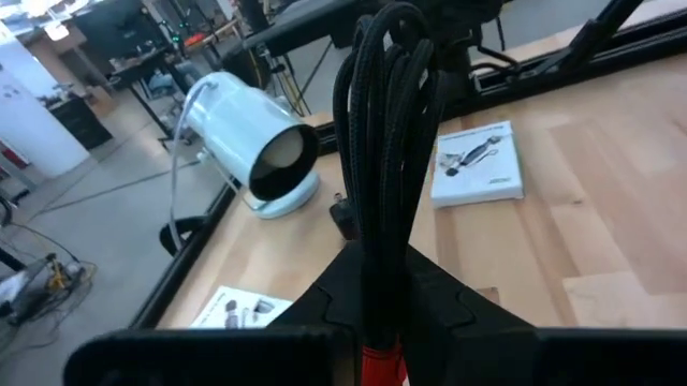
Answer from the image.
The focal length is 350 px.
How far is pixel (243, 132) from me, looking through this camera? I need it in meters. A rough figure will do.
About 0.40 meters
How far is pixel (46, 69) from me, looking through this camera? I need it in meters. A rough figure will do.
About 4.47 meters
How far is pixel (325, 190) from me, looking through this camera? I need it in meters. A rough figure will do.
About 0.48 meters
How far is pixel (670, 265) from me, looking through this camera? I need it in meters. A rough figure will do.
About 0.23 meters
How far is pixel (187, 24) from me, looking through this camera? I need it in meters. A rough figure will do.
About 4.08 meters
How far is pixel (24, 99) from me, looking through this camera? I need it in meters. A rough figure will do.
About 4.21 meters
